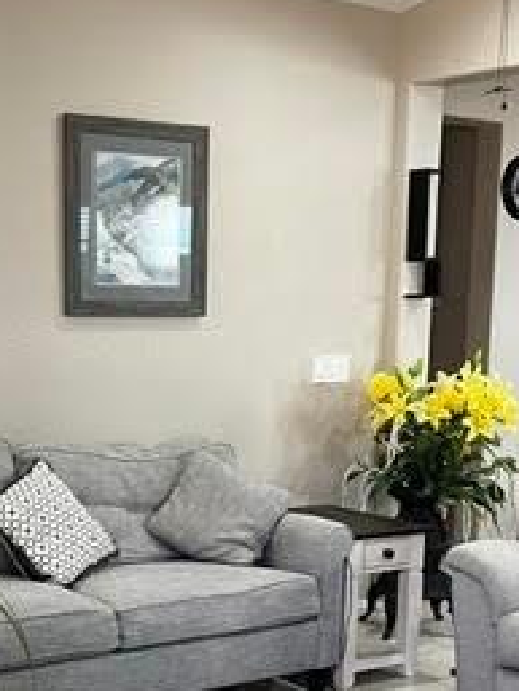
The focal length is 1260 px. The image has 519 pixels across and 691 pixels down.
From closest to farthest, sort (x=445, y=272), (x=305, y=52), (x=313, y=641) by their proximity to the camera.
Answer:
(x=313, y=641)
(x=305, y=52)
(x=445, y=272)

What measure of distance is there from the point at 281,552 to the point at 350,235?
1.70 m

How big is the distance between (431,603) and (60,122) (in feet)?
9.02

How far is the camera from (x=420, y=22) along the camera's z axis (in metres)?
5.77

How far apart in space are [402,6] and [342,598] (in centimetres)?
267

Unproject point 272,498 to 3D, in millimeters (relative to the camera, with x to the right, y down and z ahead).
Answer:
(51, 576, 4720)

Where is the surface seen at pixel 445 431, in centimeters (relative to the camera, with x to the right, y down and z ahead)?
(76, 36, 523)

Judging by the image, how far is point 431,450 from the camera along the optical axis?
523 centimetres

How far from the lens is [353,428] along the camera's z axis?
229 inches

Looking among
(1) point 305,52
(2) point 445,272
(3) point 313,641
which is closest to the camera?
(3) point 313,641

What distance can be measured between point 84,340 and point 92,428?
348mm

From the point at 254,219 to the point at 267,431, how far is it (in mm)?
894

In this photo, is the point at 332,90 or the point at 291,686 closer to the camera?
the point at 291,686

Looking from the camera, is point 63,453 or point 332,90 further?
point 332,90

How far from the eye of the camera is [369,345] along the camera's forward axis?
19.1ft

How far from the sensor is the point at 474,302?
6.72 metres

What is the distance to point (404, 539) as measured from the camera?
4852mm

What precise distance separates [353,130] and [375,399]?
46.4 inches

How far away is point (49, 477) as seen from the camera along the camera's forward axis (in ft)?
14.4

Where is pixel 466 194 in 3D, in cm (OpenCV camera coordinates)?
(108, -77, 685)

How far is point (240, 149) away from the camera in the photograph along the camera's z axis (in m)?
5.35

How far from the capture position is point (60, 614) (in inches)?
151

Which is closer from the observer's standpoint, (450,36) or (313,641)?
(313,641)
